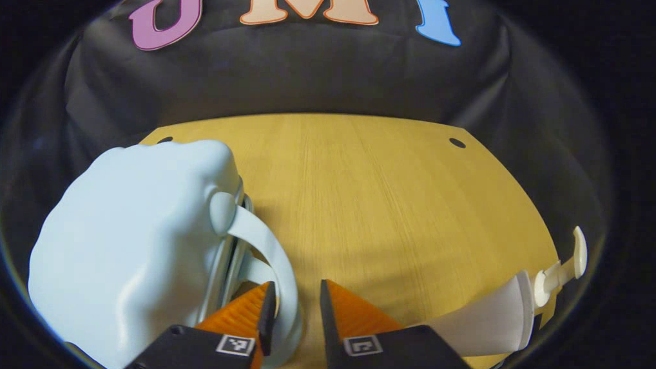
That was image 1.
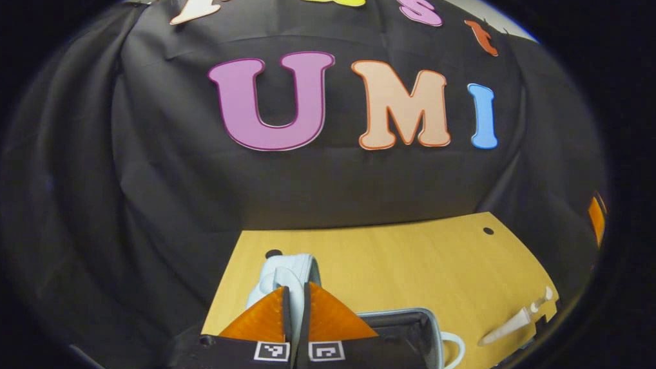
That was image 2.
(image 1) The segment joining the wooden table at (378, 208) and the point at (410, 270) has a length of 11.3 cm.
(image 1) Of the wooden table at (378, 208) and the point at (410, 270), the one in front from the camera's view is the point at (410, 270).
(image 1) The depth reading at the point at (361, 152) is 41.4 cm.
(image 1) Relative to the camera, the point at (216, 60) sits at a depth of 39.7 cm.
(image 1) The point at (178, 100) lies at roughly 46.8 cm from the camera.
